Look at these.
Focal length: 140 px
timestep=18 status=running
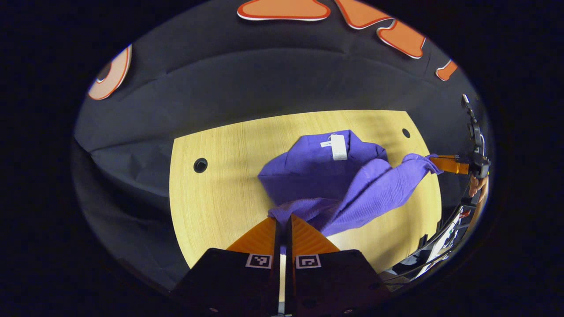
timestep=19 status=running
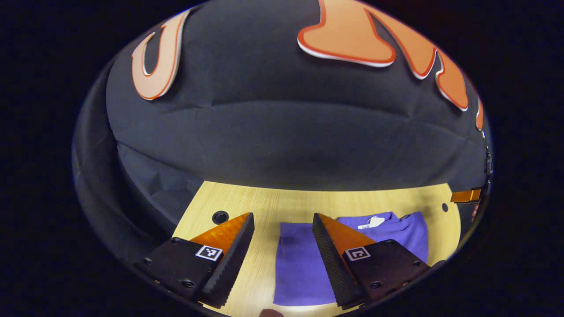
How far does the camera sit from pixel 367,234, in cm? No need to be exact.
28
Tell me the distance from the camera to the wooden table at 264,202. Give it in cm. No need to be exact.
43
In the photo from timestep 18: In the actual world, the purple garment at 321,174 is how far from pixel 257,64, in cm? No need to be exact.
38
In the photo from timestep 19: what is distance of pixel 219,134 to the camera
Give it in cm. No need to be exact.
26
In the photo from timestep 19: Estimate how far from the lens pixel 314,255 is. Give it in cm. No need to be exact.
27
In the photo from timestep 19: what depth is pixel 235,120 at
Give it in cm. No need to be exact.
23
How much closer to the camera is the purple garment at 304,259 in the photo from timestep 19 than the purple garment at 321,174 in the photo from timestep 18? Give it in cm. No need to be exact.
16
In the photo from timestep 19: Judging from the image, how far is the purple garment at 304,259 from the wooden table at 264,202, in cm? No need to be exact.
23
